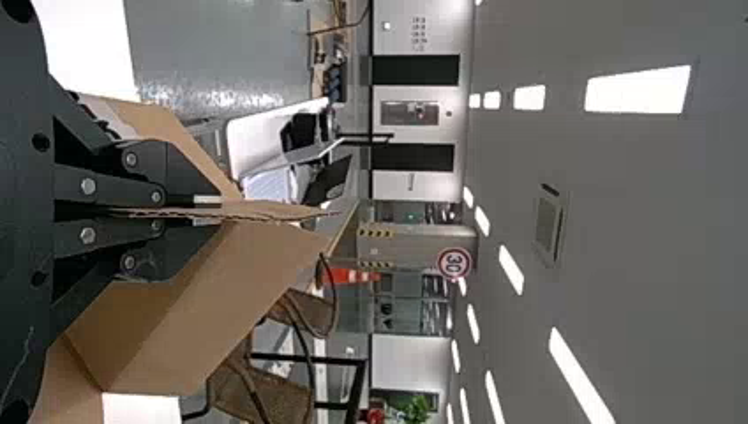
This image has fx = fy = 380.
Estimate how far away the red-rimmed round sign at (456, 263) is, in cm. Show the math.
Real size ≈ 45.8 cm
Edges: (438, 263), (471, 263)
Apparent size = 471 - 438 = 33 px
Distance = focal length · real size / apparent size = 380 · 45.8 / 33 = 527.4 cm
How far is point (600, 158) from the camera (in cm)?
307.3
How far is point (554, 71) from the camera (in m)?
4.096
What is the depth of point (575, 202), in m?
3.503
